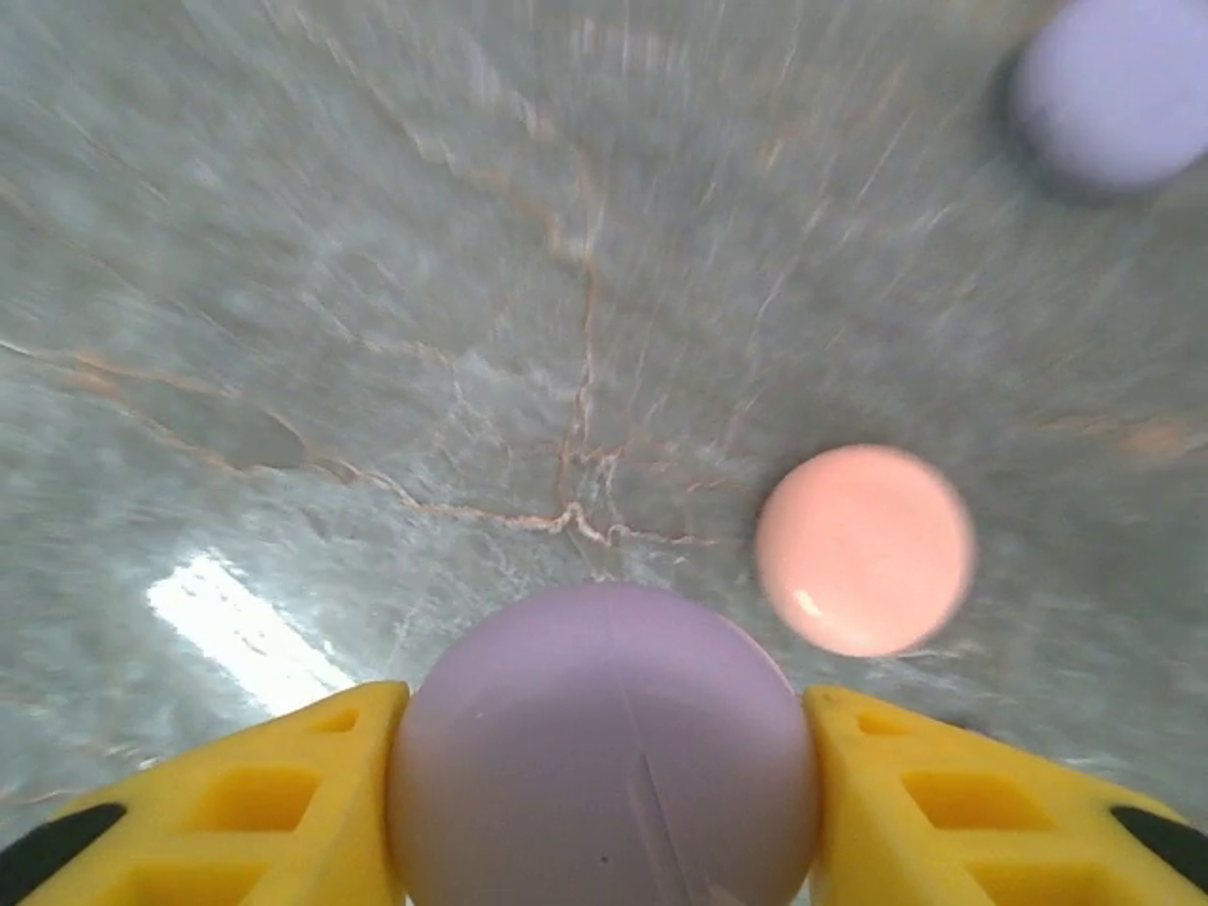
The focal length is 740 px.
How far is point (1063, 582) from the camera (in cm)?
18.9
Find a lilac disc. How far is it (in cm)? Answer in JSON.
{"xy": [601, 750], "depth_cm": 7.5}
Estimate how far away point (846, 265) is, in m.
0.186
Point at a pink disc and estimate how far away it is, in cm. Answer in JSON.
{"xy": [865, 548], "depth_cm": 16.7}
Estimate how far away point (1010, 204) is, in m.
0.188
